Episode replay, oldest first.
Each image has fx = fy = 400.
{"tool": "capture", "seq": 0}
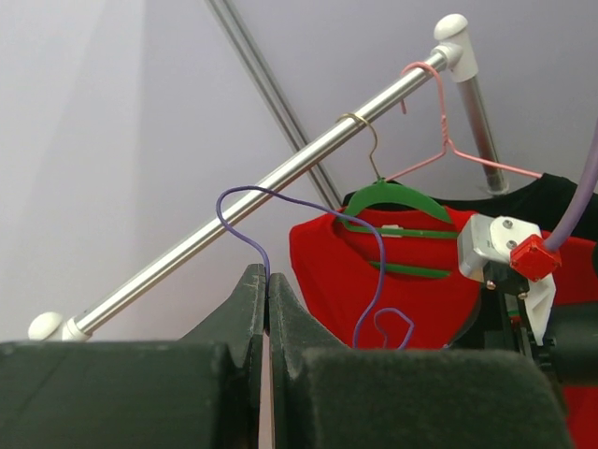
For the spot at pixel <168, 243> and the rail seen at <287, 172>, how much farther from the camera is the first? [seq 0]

230 millimetres.

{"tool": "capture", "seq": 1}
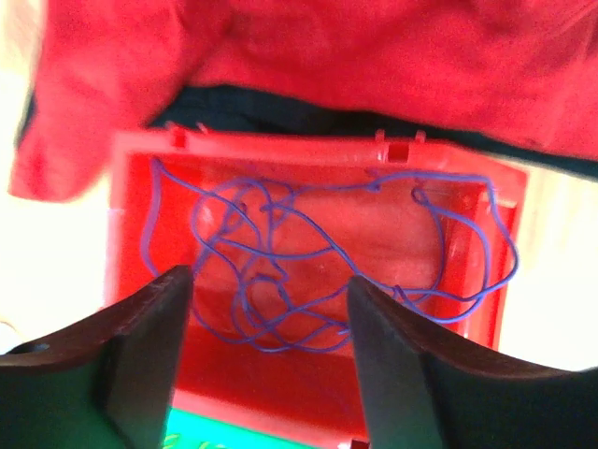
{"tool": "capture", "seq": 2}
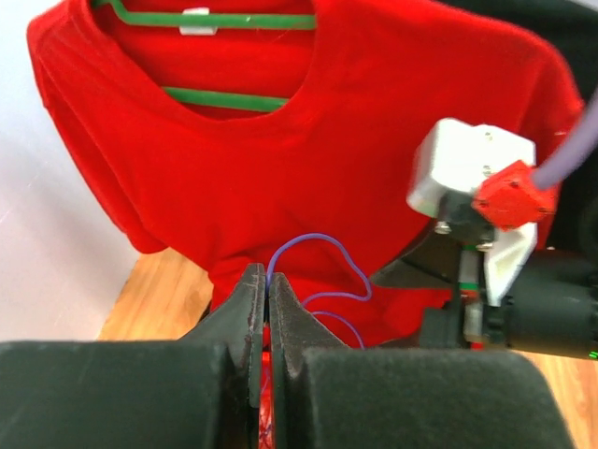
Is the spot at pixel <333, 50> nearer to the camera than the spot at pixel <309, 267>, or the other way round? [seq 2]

The spot at pixel <333, 50>.

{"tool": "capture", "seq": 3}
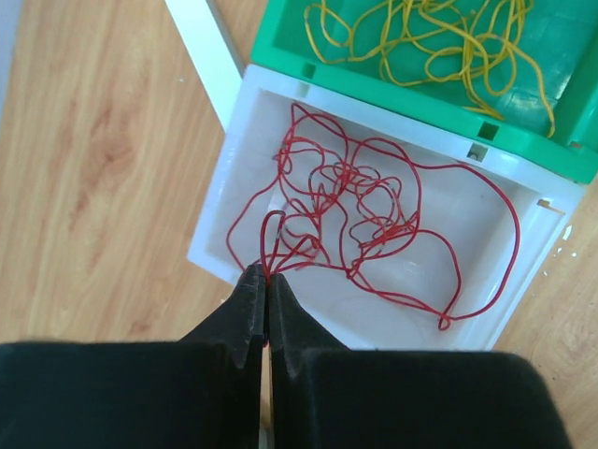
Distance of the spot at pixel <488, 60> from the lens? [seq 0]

594 millimetres.

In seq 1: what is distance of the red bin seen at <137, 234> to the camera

184 millimetres.

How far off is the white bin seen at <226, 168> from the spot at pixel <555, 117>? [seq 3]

181 millimetres.

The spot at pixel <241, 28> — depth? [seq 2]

250 millimetres.

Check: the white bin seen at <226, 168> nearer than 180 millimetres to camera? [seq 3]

Nope.

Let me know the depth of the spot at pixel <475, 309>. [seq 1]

175 millimetres.

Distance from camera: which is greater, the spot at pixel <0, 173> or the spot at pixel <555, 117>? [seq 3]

The spot at pixel <0, 173>.

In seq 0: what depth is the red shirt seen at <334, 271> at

575 millimetres.

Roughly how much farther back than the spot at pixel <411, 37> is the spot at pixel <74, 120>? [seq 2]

158 millimetres.

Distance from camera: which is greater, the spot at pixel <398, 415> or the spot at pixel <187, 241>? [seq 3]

The spot at pixel <187, 241>.

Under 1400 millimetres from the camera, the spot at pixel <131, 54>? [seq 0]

Yep.

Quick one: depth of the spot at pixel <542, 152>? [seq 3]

184 millimetres.

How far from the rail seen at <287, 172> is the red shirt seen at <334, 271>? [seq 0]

233 millimetres.

